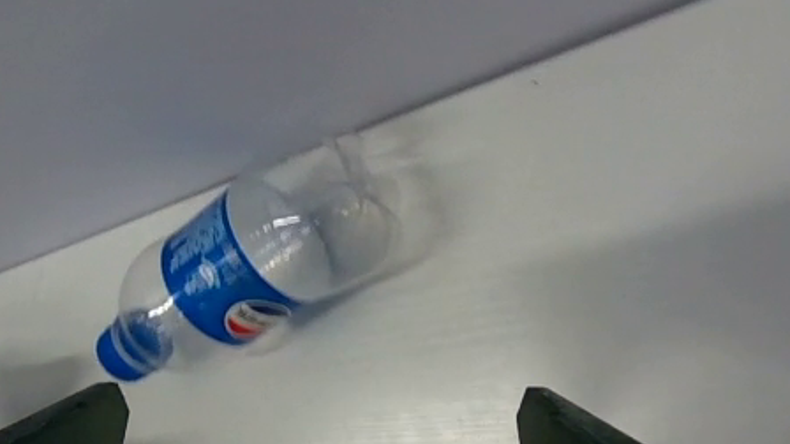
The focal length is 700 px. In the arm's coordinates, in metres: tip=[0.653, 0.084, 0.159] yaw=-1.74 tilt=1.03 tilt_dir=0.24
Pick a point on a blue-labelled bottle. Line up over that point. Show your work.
Blue-labelled bottle: pixel (297, 233)
Spot straight below the gripper: (527, 375)
Offset right in the picture ≈ -0.070 m
Offset up in the picture ≈ 0.053 m
Picture right, in the arm's axes = (cos(yaw), sin(yaw)) = (cos(-1.74), sin(-1.74)) = (-0.168, -0.986)
Picture up, in the arm's axes = (-sin(yaw), cos(yaw)) = (0.986, -0.168)
Move = offset right * picture right + offset up * picture up = -0.070 * (-0.168, -0.986) + 0.053 * (0.986, -0.168) = (0.064, 0.060) m
Goal = tip + move = (0.653, 0.084) + (0.064, 0.060) = (0.717, 0.144) m
Distance to move = sqrt(0.064^2 + 0.060^2) = 0.088 m
Already lined up (within 0.02 m)? 0.088 >= 0.02, so no
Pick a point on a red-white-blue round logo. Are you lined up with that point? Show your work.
Red-white-blue round logo: pixel (249, 318)
Spot straight below the gripper: (527, 375)
Offset right in the picture ≈ -0.096 m
Offset up in the picture ≈ 0.021 m
Picture right, in the arm's axes = (cos(yaw), sin(yaw)) = (cos(-1.74), sin(-1.74)) = (-0.168, -0.986)
Picture up, in the arm's axes = (-sin(yaw), cos(yaw)) = (0.986, -0.168)
Move = offset right * picture right + offset up * picture up = -0.096 * (-0.168, -0.986) + 0.021 * (0.986, -0.168) = (0.037, 0.091) m
Goal = tip + move = (0.653, 0.084) + (0.037, 0.091) = (0.690, 0.175) m
Distance to move = sqrt(0.037^2 + 0.091^2) = 0.098 m
Lined up (within 0.02 m)? 0.098 >= 0.02, so no
